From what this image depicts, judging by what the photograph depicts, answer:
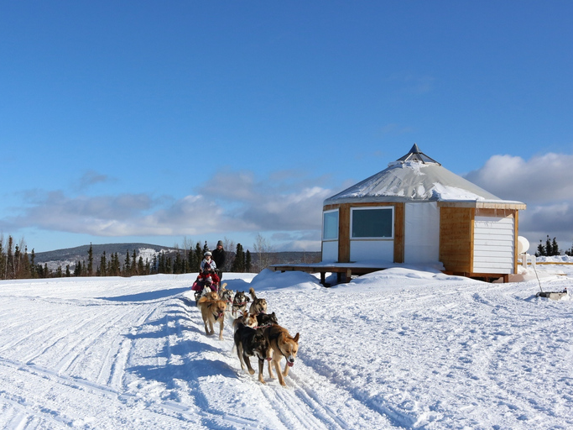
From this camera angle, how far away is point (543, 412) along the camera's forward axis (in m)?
4.06

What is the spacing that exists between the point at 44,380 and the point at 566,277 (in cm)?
1658

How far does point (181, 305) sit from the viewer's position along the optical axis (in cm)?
1053

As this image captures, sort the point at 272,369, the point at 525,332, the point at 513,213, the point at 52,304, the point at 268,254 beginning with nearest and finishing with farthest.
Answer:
the point at 272,369 < the point at 525,332 < the point at 52,304 < the point at 513,213 < the point at 268,254

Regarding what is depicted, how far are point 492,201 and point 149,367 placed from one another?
12.0 m

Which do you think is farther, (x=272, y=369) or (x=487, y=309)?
(x=487, y=309)

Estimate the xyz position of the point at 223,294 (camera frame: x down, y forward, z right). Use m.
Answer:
(1.29, 8.52, -1.02)

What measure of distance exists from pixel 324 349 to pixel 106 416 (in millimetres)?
3203

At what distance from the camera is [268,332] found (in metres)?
5.16

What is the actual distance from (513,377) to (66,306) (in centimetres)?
1030

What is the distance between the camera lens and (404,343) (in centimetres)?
701

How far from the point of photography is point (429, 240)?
15892 millimetres

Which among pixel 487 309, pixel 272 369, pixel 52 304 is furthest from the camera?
pixel 52 304

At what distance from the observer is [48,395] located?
177 inches

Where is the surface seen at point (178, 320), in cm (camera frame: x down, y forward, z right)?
(171, 851, -176)

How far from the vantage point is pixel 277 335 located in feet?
16.3

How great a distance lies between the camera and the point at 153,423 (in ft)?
12.5

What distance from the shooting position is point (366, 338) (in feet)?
24.2

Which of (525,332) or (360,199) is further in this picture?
(360,199)

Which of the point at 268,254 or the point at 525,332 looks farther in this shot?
the point at 268,254

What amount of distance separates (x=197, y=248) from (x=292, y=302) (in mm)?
48324

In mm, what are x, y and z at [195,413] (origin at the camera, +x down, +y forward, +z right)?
(1532, 4037, -706)

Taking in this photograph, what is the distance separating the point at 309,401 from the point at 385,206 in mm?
12161
